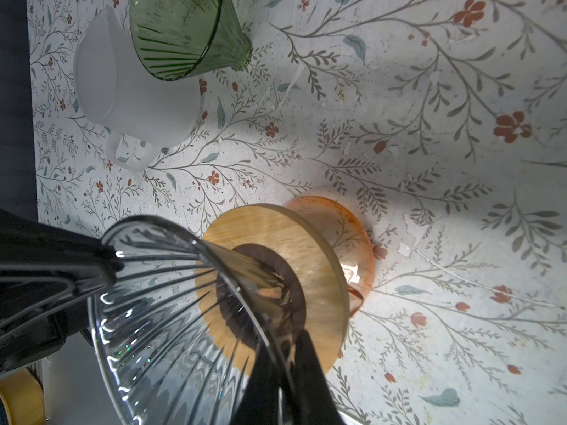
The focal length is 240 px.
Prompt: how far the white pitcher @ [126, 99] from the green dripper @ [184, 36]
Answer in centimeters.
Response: 7.5

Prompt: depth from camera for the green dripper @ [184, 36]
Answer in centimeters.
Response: 21.6

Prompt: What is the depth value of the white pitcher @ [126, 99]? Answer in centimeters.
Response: 20.9

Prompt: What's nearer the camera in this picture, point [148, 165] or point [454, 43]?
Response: point [454, 43]

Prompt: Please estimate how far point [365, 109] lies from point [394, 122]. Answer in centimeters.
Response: 2.5

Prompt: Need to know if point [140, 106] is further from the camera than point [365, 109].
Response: Yes

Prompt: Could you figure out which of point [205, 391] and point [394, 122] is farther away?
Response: point [394, 122]

